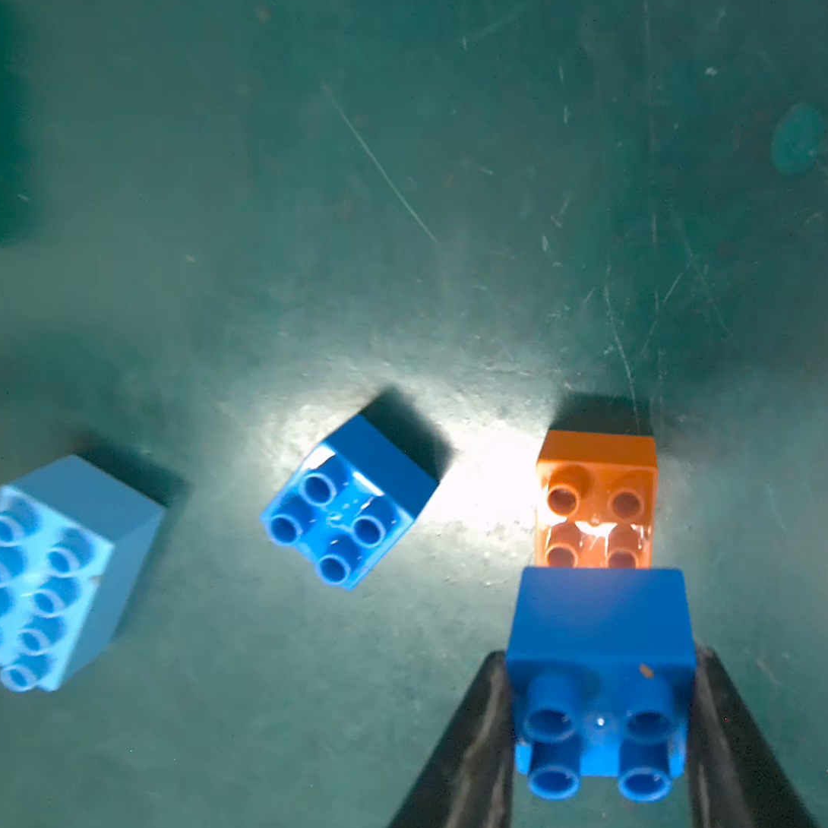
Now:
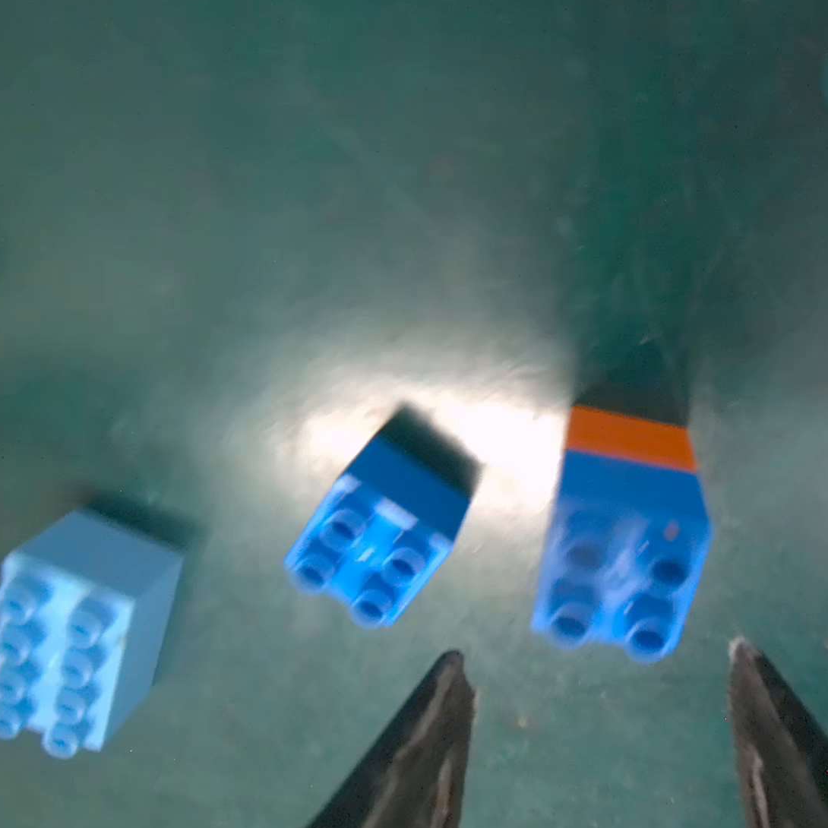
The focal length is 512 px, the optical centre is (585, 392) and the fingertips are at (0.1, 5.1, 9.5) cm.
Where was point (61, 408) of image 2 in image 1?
[77, 358]
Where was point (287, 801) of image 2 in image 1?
[225, 778]
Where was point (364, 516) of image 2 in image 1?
[338, 478]
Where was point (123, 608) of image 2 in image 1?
[101, 550]
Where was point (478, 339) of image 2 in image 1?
[461, 335]
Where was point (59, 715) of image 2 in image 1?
[23, 647]
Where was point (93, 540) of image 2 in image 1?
[84, 482]
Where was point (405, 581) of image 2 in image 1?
[371, 543]
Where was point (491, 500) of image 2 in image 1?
[459, 483]
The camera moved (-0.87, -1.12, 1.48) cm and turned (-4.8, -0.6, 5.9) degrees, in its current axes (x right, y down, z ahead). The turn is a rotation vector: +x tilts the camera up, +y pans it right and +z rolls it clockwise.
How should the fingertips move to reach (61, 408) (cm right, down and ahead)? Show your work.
Match in image 1: (77, 358)
Lens distortion: small, but non-square pixels can throw off triangulation
Depth ≈ 14.3 cm
Right of the camera = (x − centre x) × depth / focal length = (61 − 585) × 14.3 / 512 = -14.6 cm
Down from the camera = (y − centre y) × depth / focal length = (408 − 392) × 14.3 / 512 = 0.4 cm
Offset = (right, down, depth) − fingertips = (-14.6, 0.4, 14.3) − (0.1, 5.1, 9.5) = (-14.7, -4.7, 4.8) cm
Would the fingertips close on that exact spot? no
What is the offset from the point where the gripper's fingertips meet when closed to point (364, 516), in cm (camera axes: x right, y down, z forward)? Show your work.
Match in image 1: (338, 478)
Lens distortion: small
With the camera's turn undone = (338, 478) rotated by (4.8, 0.6, -5.9) degrees = (355, 458)
Parallax in y = 458 − 516 = -58 px
Pixels from centre = 458 − 392 = 66 px
Depth = (focal length × move down − pixels from centre × move ahead) / parallax = (512 × (-1.12) − 66 × 1.48) / (-58) = (-573.44 − 97.68) / (-58) = -671.12 / (-58) = 11.6 cm
Right of the camera ≈ -5.0 cm
Down from the camera ≈ 2.6 cm
Offset = (right, down, depth) − fingertips = (-5.0, 2.6, 11.6) − (0.1, 5.1, 9.5) = (-5.1, -2.5, 2.1) cm
Would the fingertips close on that exact spot? no
